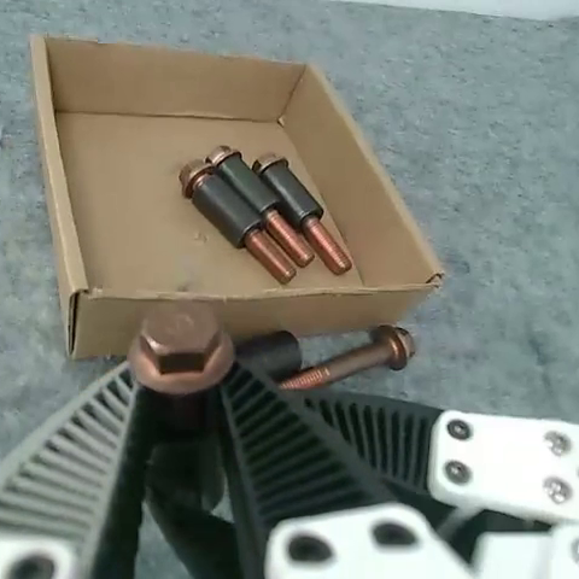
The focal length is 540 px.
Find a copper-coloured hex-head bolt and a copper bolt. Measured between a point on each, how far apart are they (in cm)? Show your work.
Copper-coloured hex-head bolt: pixel (300, 208), depth: about 27.0 cm
Copper bolt: pixel (392, 349), depth: about 23.9 cm
Gap across the image: about 7.6 cm
Depth gap = 27.0 - 23.9 = 3.1 cm
Distance = sqrt(gap across the image^2 + depth gap^2) = sqrt(7.6^2 + 3.1^2) = 8.2 cm
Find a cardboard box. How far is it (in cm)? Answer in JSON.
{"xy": [127, 113], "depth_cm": 30.5}
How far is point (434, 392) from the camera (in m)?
0.244
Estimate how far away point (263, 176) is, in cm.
28.0
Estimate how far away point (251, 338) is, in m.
0.221
